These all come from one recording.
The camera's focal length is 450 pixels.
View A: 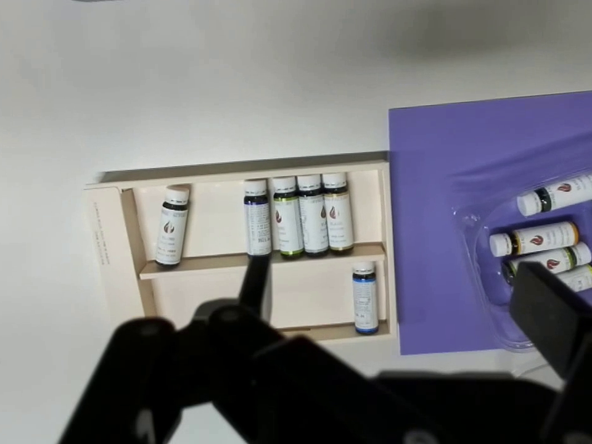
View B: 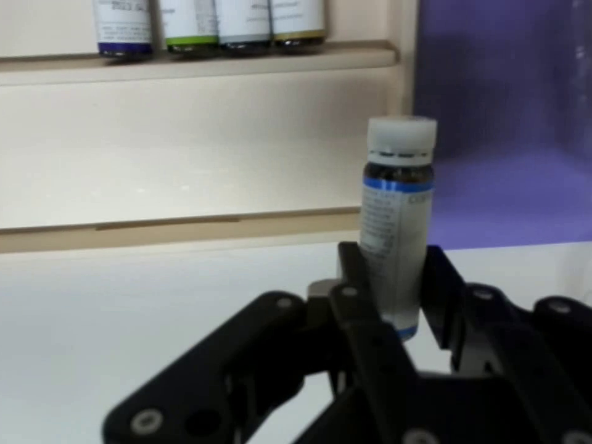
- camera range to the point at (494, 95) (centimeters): 23.4
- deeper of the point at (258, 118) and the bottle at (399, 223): point at (258, 118)
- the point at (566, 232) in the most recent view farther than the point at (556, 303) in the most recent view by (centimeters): 14.6
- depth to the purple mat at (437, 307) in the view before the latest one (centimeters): 47.0
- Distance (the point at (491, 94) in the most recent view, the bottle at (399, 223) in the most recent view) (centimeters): 12.6
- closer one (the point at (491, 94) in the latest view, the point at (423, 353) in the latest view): point at (491, 94) in the latest view
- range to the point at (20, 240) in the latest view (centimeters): 25.4
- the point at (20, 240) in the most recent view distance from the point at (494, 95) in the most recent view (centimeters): 26.8
